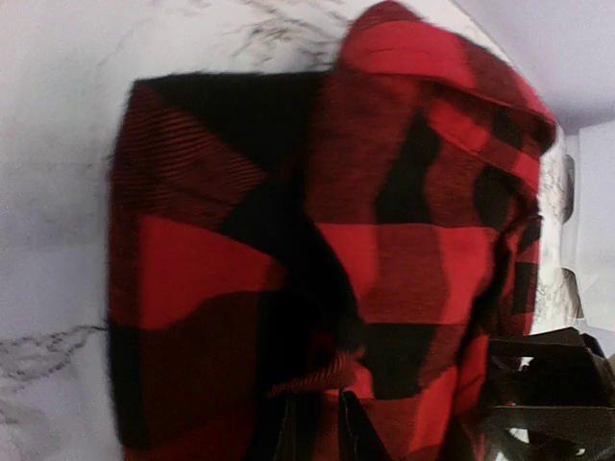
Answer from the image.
I want to know how far pixel 431,302 is from the camera. In centimetres, please.

around 11.5cm

Compute the depth of pixel 461,55 in camera coordinates. In centimetres, please.

around 7.8cm

Quick sanity check: pixel 387,398 more than 5cm out from the camera? (Y/N)

Y

is pixel 506,76 further away than 6cm from cam
(Y/N)

Y

Say the depth of pixel 167,368. In centimetres, please.

around 7.3cm

How far is pixel 369,165 from me, looking through this camera? In centimetres, please.

around 8.5cm

Give the depth of pixel 448,36 relative to the camera. In centimetres, please.

around 7.7cm

Pixel 448,36 and pixel 506,76: distance? In centimetres, please.

around 3.3cm

